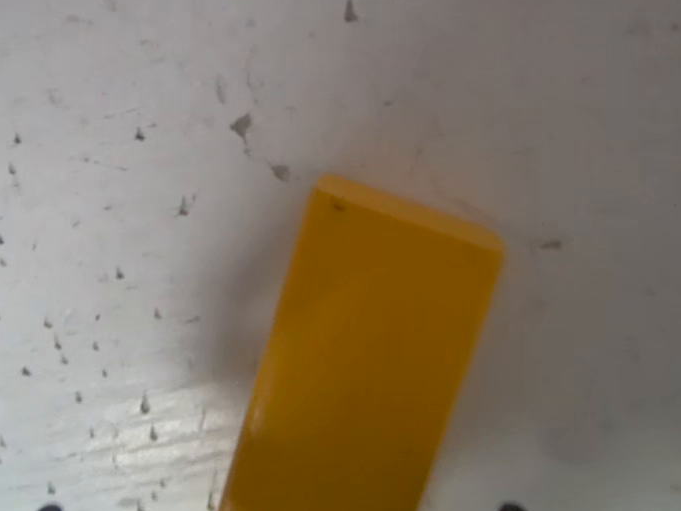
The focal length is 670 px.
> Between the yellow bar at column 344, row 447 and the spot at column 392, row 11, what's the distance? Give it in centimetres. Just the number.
6.4
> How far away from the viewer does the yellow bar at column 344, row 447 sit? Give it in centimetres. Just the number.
10.7
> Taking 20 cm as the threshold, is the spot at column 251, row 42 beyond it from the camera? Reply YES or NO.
NO
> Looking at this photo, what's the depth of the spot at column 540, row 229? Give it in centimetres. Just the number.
11.1
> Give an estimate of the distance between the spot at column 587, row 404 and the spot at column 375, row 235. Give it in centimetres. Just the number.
4.6
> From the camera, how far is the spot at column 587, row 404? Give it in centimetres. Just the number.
11.7
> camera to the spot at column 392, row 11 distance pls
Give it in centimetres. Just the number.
10.5
